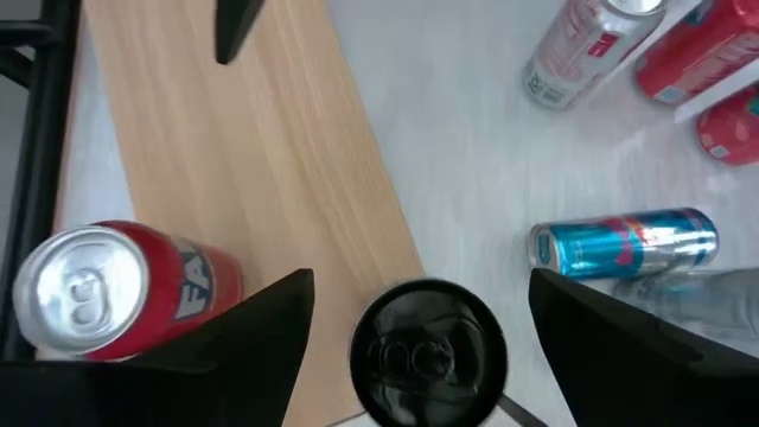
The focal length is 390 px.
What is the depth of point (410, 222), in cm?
34.4
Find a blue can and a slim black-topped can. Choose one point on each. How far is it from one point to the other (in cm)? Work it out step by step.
Blue can: at (623, 242), depth: about 29.7 cm
Slim black-topped can: at (428, 349), depth: about 12.9 cm
Offset in the image plane: about 17.3 cm
Depth offset = 29.7 - 12.9 = 16.8 cm
Straight-line distance = sqrt(offset in the image plane^2 + depth offset^2) = sqrt(17.3^2 + 16.8^2) = 24.1 cm
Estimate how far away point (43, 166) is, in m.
0.326
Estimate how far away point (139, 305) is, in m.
0.160
